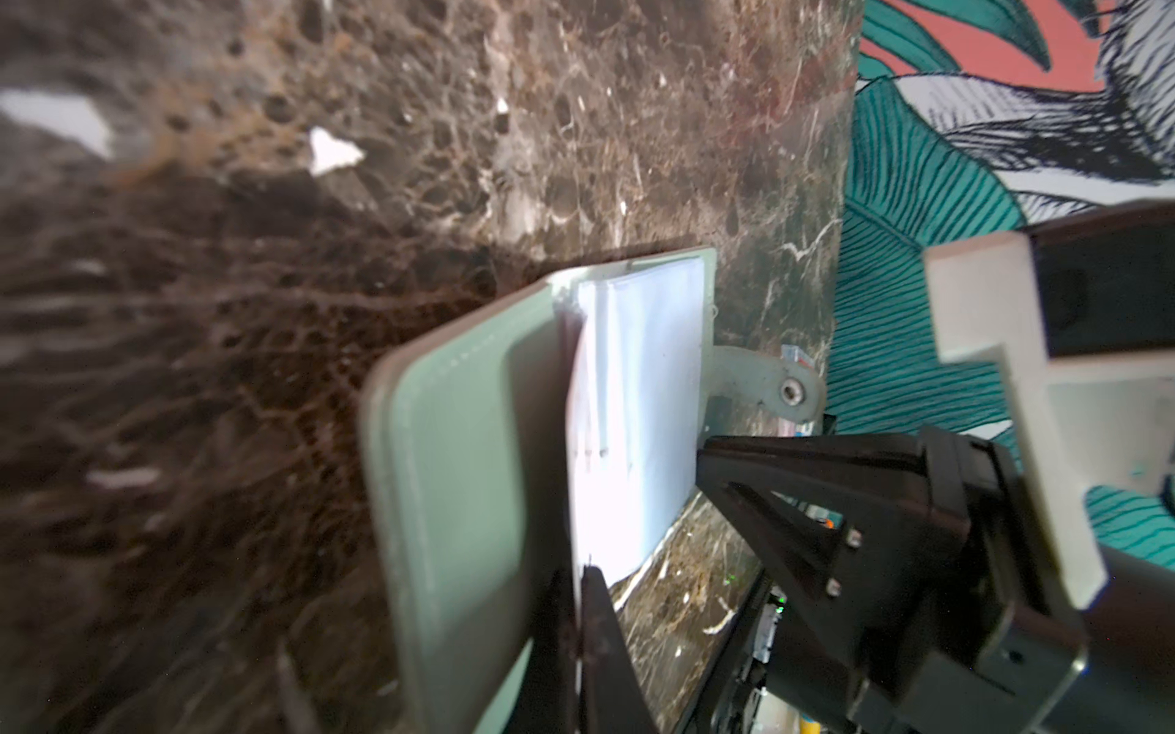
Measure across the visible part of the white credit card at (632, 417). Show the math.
True size ≈ 9.6 cm
Endpoints: (623, 581), (641, 272)
Size in pixels = √((641 - 623)² + (581 - 272)²) = 310 px
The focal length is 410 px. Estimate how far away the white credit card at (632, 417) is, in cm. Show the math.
Depth = focal length × true size / size in pixels = 410 × 9.6 / 310 = 12.7 cm
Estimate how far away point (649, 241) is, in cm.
14.3
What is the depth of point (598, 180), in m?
0.12
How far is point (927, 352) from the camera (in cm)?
45.4
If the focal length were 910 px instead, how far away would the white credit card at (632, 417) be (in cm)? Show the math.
Depth = focal length × true size / size in pixels = 910 × 9.6 / 310 = 28.2 cm
